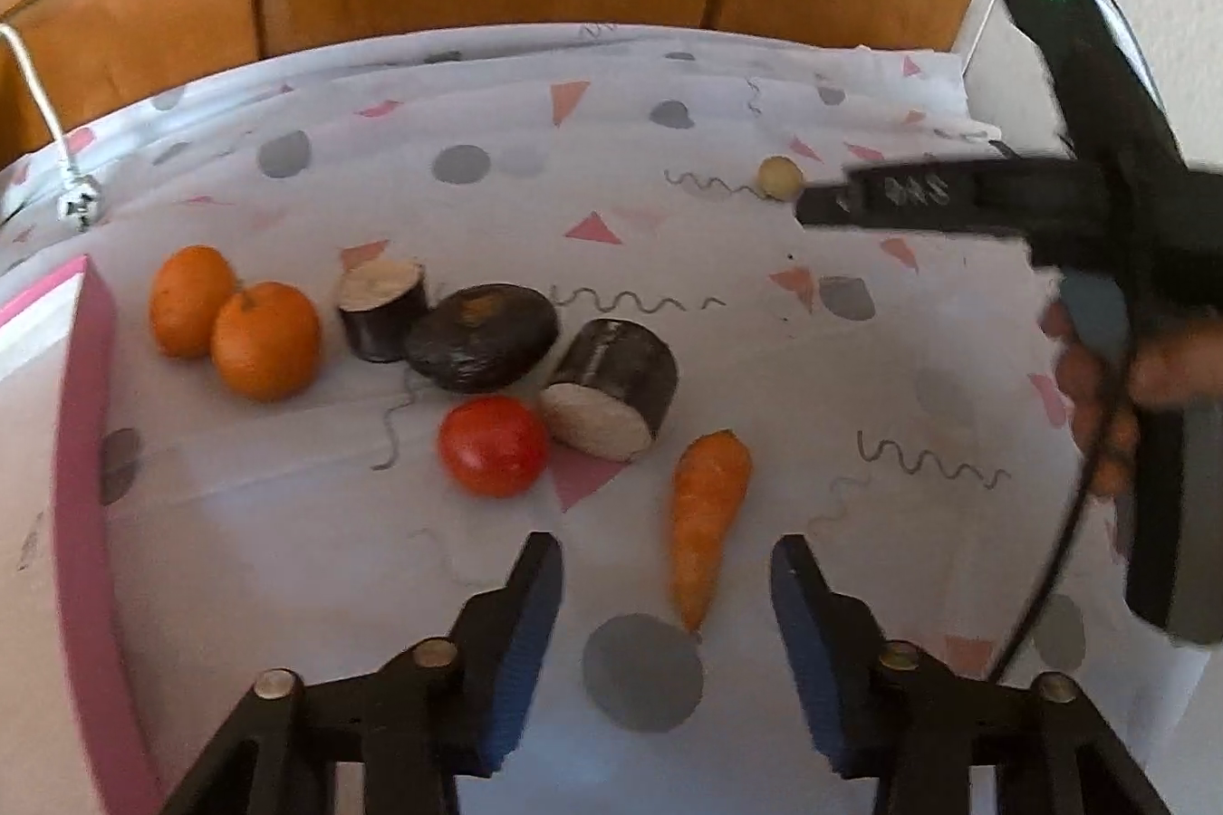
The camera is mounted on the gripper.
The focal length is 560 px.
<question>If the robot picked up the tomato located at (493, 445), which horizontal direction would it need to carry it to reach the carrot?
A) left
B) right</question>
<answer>B</answer>
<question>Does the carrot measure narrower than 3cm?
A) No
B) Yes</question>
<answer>B</answer>
